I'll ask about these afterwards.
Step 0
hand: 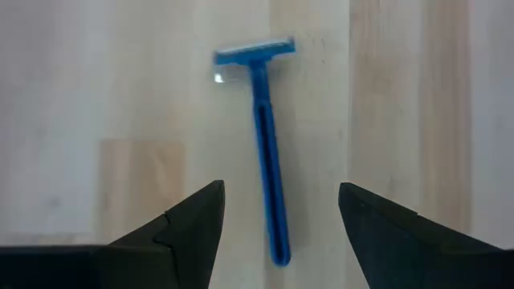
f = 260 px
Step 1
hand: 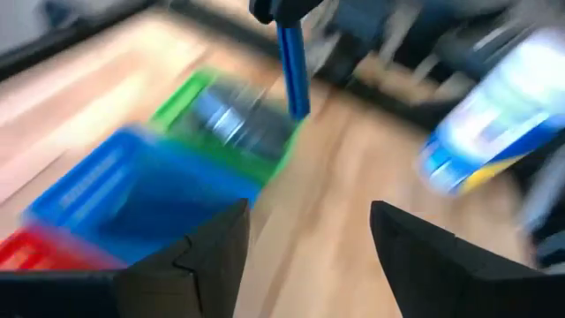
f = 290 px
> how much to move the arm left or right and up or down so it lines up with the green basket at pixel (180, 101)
14.0 cm left and 0.6 cm up should do it.
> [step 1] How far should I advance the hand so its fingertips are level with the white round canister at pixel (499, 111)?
Around 25.3 cm forward.
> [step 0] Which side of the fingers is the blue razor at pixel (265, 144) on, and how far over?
That's 0.7 cm left.
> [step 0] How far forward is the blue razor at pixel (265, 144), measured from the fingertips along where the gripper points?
It's 3.4 cm.
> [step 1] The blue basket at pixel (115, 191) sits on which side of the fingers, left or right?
Confirmed: left.
